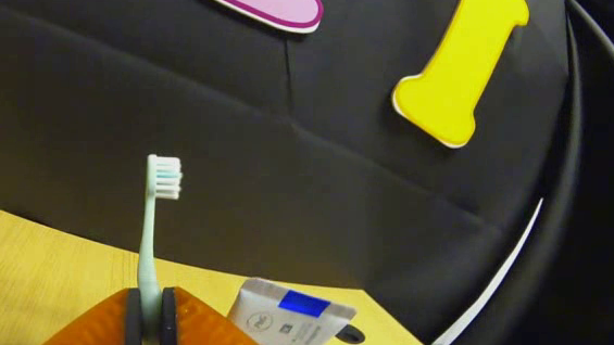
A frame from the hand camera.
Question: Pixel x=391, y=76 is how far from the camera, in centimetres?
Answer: 41.8

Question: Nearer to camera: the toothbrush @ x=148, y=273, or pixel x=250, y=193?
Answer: toothbrush @ x=148, y=273

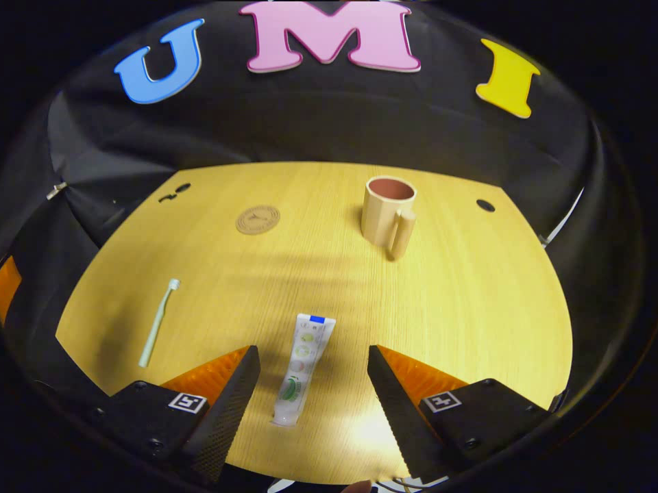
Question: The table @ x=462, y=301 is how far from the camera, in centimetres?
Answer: 28.5

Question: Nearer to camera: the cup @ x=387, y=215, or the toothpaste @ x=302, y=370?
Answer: toothpaste

